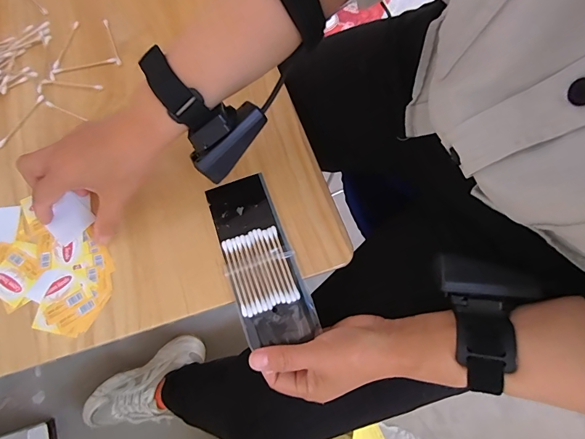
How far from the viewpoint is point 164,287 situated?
321 millimetres

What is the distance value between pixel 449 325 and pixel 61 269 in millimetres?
334

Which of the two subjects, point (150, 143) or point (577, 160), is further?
point (150, 143)

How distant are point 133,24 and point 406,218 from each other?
0.394m

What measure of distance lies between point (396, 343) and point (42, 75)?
1.493ft

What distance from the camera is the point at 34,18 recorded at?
0.418 meters

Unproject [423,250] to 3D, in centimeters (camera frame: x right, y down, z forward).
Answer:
(12.9, 3.1, 37.4)

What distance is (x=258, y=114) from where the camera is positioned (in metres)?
0.284

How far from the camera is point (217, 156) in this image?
29.2cm

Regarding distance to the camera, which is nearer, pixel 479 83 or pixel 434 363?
pixel 479 83

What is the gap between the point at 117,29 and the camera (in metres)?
0.418

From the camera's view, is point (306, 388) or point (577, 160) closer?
point (577, 160)

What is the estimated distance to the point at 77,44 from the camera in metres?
0.406

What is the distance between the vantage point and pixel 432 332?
0.285m

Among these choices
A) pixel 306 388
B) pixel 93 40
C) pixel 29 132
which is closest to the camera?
pixel 306 388

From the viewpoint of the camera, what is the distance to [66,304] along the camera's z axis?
1.010 feet

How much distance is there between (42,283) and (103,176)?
125mm

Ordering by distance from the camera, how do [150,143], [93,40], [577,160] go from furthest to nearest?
[93,40]
[150,143]
[577,160]

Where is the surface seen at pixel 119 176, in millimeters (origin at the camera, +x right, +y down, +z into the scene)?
(-141, -35, 282)

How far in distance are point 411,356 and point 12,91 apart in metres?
0.482

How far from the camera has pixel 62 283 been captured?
1.028ft

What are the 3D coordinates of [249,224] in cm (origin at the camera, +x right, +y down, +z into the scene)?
(-4.2, 0.5, 34.6)

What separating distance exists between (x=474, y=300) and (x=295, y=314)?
141 mm
